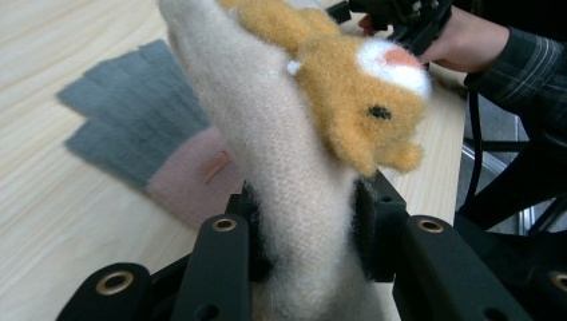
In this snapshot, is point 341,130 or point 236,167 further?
point 236,167

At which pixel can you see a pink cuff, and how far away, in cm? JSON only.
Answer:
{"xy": [197, 177], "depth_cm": 20.0}

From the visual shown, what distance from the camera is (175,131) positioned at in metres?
0.22

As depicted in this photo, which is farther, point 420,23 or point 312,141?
point 420,23

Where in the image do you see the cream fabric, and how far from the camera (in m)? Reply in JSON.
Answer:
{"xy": [294, 201], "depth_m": 0.076}

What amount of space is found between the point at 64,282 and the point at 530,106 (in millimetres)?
481

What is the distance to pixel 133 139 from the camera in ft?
0.68

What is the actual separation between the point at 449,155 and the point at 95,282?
355 mm

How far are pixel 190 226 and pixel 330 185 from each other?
15.1 centimetres

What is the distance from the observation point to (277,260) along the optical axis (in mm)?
78

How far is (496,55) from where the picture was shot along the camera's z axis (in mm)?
324

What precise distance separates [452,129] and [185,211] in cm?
32.5

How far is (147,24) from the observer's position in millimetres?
276

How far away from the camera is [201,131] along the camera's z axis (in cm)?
22.2

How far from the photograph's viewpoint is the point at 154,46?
0.25 m

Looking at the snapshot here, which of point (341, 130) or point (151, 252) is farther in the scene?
point (151, 252)

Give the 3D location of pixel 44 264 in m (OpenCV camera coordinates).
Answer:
(-0.138, 0.060, 0.167)

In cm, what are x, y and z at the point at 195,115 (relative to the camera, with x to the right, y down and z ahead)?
(-7.0, -3.6, 23.1)

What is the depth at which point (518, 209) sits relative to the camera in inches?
17.78
